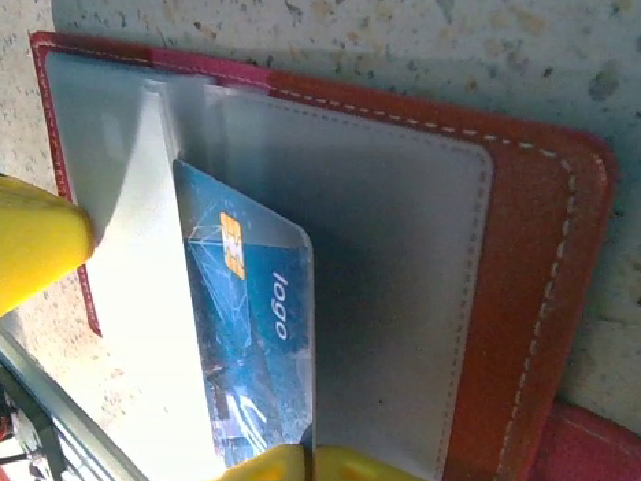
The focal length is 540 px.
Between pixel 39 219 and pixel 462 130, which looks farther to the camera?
pixel 39 219

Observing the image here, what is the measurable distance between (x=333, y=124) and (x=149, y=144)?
0.05 metres

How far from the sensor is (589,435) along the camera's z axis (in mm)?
78

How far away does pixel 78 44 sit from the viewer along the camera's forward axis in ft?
0.46

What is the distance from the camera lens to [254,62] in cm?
10.4

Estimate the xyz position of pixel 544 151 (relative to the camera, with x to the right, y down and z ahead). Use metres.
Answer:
(0.028, -0.011, 0.068)

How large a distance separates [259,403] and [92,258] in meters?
0.08

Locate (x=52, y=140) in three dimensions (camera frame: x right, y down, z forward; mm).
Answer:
(-81, -30, 162)

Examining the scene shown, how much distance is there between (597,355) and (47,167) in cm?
18.8

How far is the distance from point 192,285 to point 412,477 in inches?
2.78

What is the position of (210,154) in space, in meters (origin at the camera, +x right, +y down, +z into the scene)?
(-0.023, -0.018, 0.110)

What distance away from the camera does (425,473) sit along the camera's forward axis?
3.88 inches

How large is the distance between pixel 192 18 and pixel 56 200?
0.07m

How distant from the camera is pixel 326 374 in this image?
0.11 meters

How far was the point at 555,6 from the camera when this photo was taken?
0.216 ft

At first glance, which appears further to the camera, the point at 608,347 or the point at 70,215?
the point at 70,215

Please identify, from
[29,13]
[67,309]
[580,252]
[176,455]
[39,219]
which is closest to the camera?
[580,252]

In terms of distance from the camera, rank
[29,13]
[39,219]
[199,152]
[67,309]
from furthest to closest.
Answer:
[67,309] → [29,13] → [39,219] → [199,152]

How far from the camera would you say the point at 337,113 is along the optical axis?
8.6 cm

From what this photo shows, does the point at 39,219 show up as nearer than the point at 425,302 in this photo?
No

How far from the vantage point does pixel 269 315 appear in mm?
106

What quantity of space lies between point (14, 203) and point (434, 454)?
0.12 meters

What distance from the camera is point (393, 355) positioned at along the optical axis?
0.09 meters
